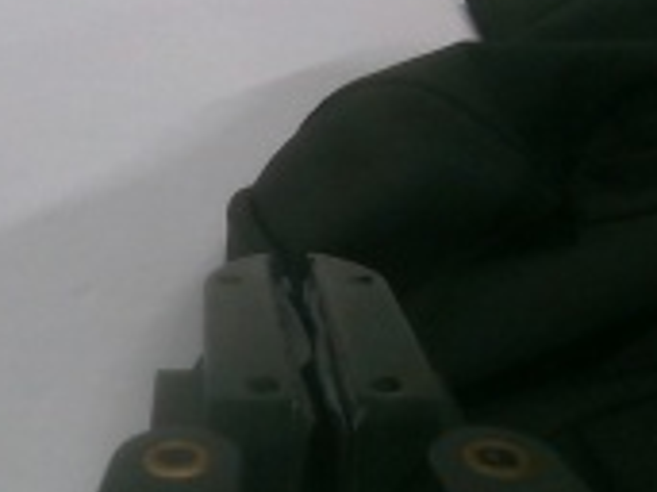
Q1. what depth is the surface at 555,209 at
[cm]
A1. 20.3cm.

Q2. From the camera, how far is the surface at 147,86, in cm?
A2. 18.4cm.

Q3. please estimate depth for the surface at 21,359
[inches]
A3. 5.6in.

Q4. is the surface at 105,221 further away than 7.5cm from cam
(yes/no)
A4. Yes.

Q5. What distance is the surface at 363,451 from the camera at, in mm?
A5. 77mm.

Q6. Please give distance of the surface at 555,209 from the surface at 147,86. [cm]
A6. 9.8cm.

